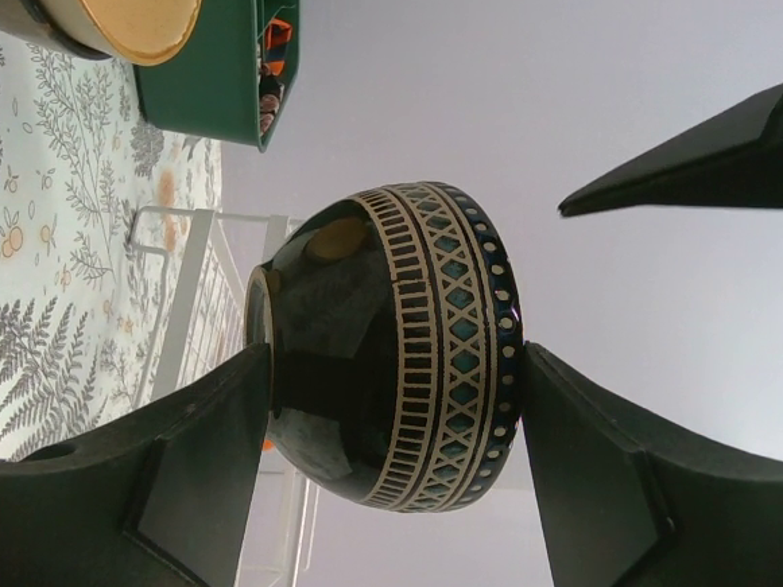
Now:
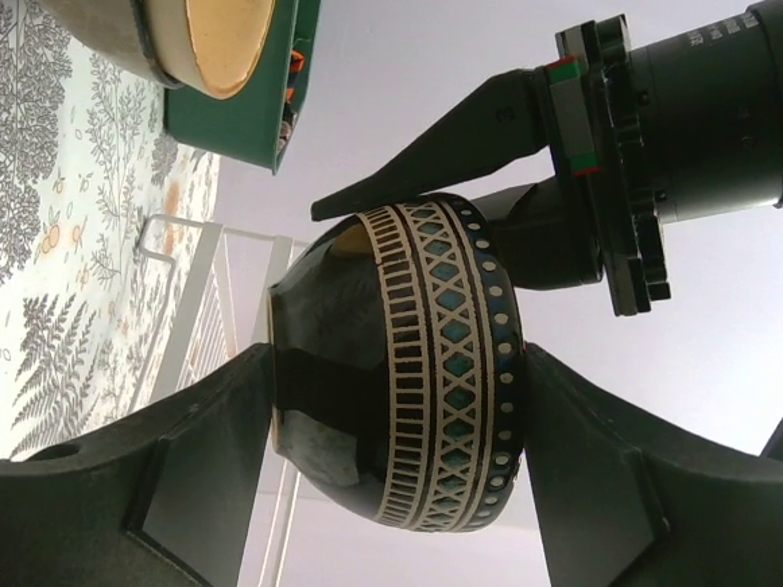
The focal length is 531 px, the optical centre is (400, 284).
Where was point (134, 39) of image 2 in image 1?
[14, 1]
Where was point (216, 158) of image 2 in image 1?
[215, 143]
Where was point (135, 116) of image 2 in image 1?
[101, 104]
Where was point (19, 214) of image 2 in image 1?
out of view
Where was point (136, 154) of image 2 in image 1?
[110, 145]
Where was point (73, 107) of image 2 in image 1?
[14, 98]
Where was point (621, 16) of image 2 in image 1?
out of view
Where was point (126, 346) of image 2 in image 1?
[133, 344]
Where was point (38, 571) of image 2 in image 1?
on the gripper
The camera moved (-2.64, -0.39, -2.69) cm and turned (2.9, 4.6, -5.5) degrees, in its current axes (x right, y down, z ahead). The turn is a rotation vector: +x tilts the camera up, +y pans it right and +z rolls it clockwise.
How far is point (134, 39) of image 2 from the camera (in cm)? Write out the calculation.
Same point in image 1: (14, 1)
Lens distortion: small
Without the rotation = (14, 1) rotated by (-2.9, -4.6, 5.5) degrees = (-13, -20)
Disparity in x = -13 - 134 = -147 px
Pixels from centre = -13 - 400 = -413 px
Depth = (focal length · move right - pixels from centre · move ahead) / disparity = (531 · (-2.64) - (-413) · (-2.69)) / (-147) = (-1401.84 - 1110.97) / (-147) = -2512.81 / (-147) = 17.1 cm
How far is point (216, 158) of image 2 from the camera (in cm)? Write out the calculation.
Same point in image 1: (215, 143)
Lens distortion: small
Without the rotation = (215, 143) rotated by (-2.9, -4.6, 5.5) degrees = (182, 148)
Disparity in x = 182 - 216 = -34 px
Pixels from centre = 182 - 400 = -218 px
Depth = (focal length · move right - pixels from centre · move ahead) / disparity = (531 · (-2.64) - (-218) · (-2.69)) / (-34) = (-1401.84 - 586.42) / (-34) = -1988.26 / (-34) = 58.5 cm
